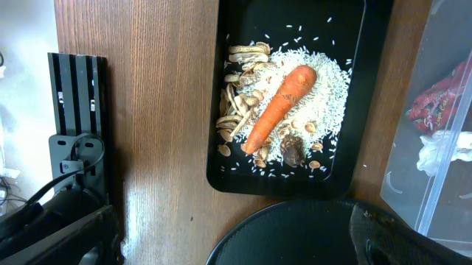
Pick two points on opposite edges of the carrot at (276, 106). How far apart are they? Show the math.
True size ≈ 13.2 cm
Edge pixels: (242, 147), (311, 68)
Size in the image = √((311 - 242)² + (147 - 68)²) = 105 px
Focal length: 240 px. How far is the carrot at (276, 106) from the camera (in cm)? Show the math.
Distance = focal length × true size / size in the image = 240 × 13.2 / 105 = 30.2 cm
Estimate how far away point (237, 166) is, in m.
0.344
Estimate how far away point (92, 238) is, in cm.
7.8
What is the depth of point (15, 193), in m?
0.353
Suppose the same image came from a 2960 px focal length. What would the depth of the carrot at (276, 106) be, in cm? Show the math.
Distance = focal length × true size / size in the image = 2960 × 13.2 / 105 = 372.1 cm
